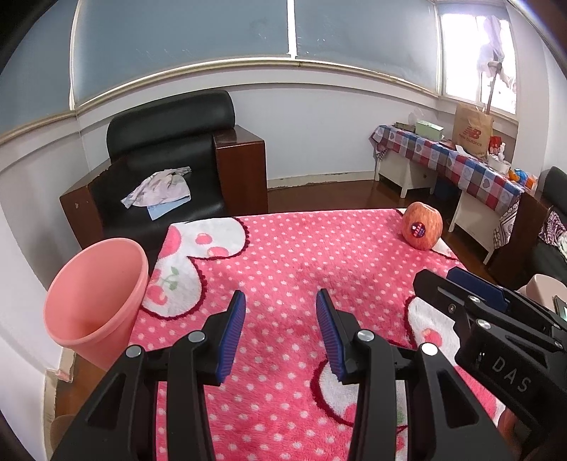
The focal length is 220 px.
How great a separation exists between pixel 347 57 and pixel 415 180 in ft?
3.699

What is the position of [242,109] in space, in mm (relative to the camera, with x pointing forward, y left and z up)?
(1257, 264, 872)

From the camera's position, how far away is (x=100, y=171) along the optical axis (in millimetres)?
717

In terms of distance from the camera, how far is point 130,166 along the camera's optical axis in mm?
968

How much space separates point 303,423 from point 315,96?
1.693 meters

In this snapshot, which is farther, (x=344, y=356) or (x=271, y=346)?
(x=271, y=346)

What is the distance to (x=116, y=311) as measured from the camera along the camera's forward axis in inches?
13.56

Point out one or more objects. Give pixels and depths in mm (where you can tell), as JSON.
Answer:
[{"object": "red-orange apple", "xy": [422, 226], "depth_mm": 301}, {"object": "black armchair", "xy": [167, 160], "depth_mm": 1036}, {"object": "pink plastic bin", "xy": [96, 301]}, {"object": "checked cloth", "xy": [461, 160], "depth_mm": 921}, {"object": "pink dotted blanket", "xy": [284, 255], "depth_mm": 328}, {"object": "paper bag", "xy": [471, 131]}]

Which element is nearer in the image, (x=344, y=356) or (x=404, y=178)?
(x=344, y=356)

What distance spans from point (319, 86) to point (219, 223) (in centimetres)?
144.5

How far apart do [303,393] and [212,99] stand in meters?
1.380

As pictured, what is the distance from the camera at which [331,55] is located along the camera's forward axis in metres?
1.116

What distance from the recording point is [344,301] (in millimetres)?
260

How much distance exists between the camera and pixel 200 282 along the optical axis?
0.941ft

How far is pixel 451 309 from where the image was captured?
0.084 m

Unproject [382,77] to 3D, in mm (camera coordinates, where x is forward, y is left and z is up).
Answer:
(1240, -794, 1290)

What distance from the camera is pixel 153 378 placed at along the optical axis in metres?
0.060

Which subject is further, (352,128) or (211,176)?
(352,128)
